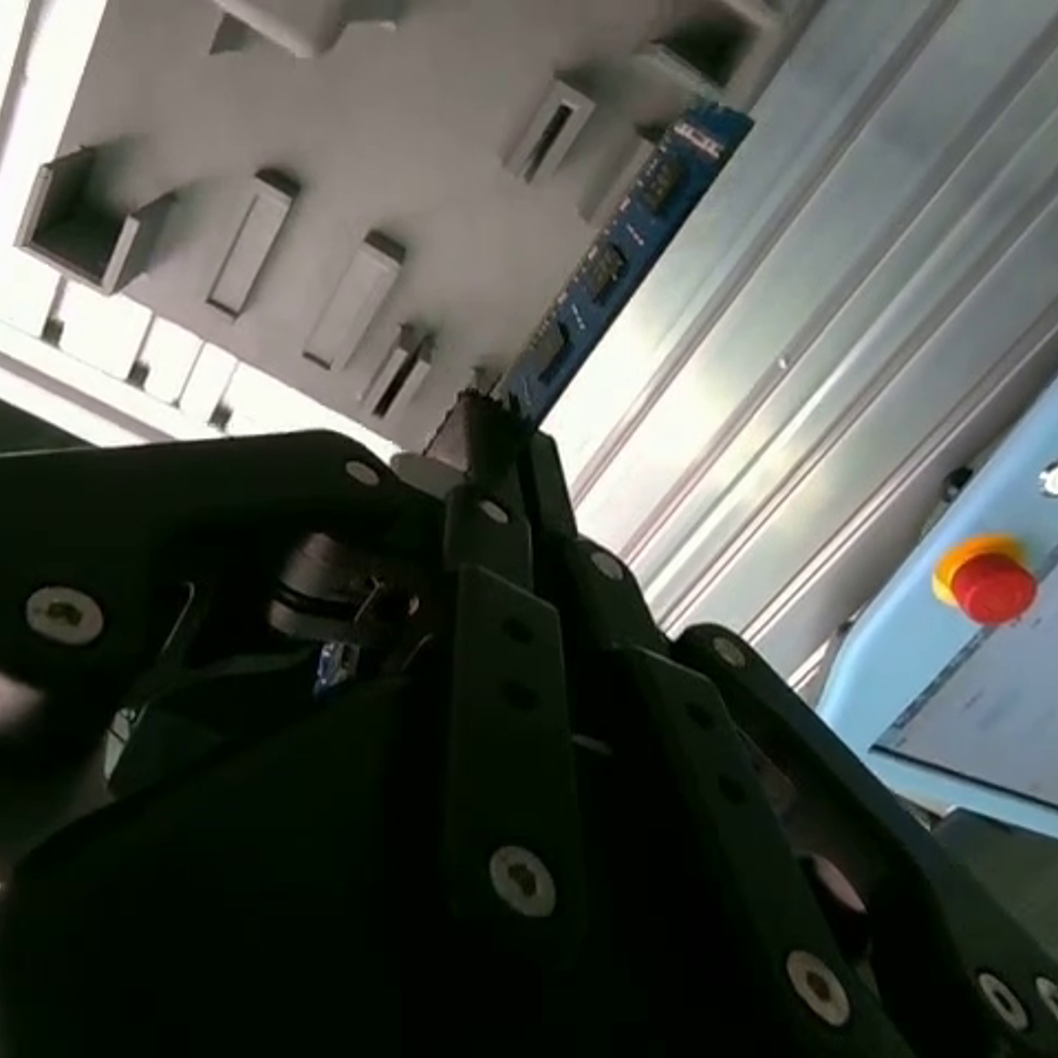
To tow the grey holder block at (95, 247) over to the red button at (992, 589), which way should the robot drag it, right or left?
right
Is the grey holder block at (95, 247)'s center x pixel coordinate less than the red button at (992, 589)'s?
yes
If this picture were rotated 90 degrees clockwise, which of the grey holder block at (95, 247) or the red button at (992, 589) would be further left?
the red button
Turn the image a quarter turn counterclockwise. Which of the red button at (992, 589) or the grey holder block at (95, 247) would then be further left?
the grey holder block
